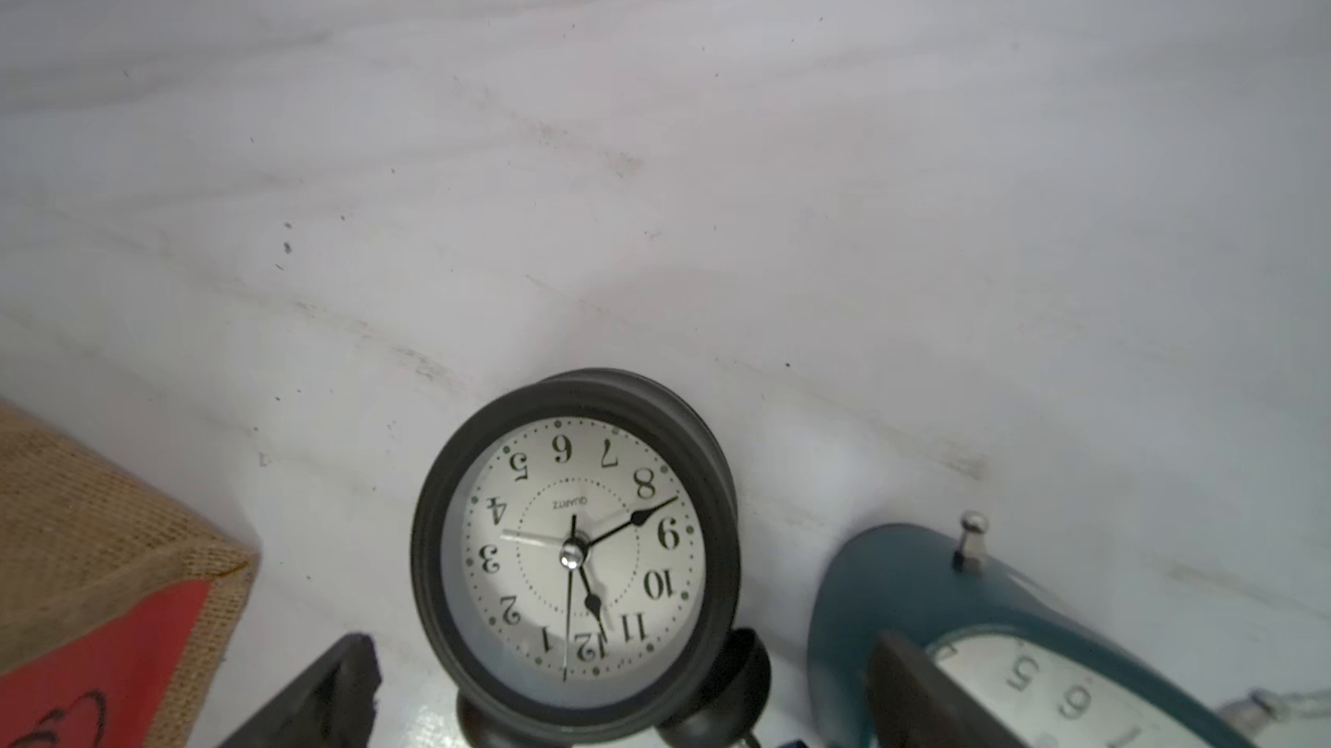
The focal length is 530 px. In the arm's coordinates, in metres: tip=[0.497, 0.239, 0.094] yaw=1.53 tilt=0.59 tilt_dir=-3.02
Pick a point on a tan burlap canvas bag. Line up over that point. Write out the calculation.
Tan burlap canvas bag: at (42, 643)
Where the gripper would land: (636, 613)
Error right in the image ≈ -0.150 m
Error up in the image ≈ -0.011 m
Image right, in the arm's axes = (cos(yaw), sin(yaw)) = (cos(1.53), sin(1.53)) = (0.041, 0.999)
Image up, in the arm's axes = (-sin(yaw), cos(yaw)) = (-0.999, 0.041)
Move = error right · image right + error up · image up = -0.150 · (0.041, 0.999) + (-0.011) · (-0.999, 0.041) = (0.005, -0.150) m
Target = tip + move = (0.497, 0.239) + (0.005, -0.150) = (0.502, 0.089) m
Distance to move = √(0.005² + (-0.150)²) = 0.150 m
Already lined up (within 0.02 m)? 0.150 ≥ 0.02, so no
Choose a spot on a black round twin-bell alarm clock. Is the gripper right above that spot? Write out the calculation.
Black round twin-bell alarm clock: at (576, 564)
Where the gripper would land: (636, 613)
Error right in the image ≈ -0.014 m
Error up in the image ≈ 0.010 m
Image right, in the arm's axes = (cos(yaw), sin(yaw)) = (cos(1.53), sin(1.53)) = (0.041, 0.999)
Image up, in the arm's axes = (-sin(yaw), cos(yaw)) = (-0.999, 0.041)
Move = error right · image right + error up · image up = -0.014 · (0.041, 0.999) + 0.010 · (-0.999, 0.041) = (-0.011, -0.014) m
Target = tip + move = (0.497, 0.239) + (-0.011, -0.014) = (0.486, 0.225) m
Distance to move = √((-0.011)² + (-0.014)²) = 0.018 m
Lined up (within 0.02 m)? 0.018 < 0.02, so yes
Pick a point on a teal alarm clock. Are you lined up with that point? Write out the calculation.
Teal alarm clock: at (1091, 702)
Where the gripper would land: (636, 613)
Error right in the image ≈ 0.095 m
Error up in the image ≈ -0.011 m
Image right, in the arm's axes = (cos(yaw), sin(yaw)) = (cos(1.53), sin(1.53)) = (0.041, 0.999)
Image up, in the arm's axes = (-sin(yaw), cos(yaw)) = (-0.999, 0.041)
Move = error right · image right + error up · image up = 0.095 · (0.041, 0.999) + (-0.011) · (-0.999, 0.041) = (0.015, 0.094) m
Target = tip + move = (0.497, 0.239) + (0.015, 0.094) = (0.512, 0.333) m
Distance to move = √(0.015² + 0.094²) = 0.095 m
Lined up (within 0.02 m)? 0.095 ≥ 0.02, so no
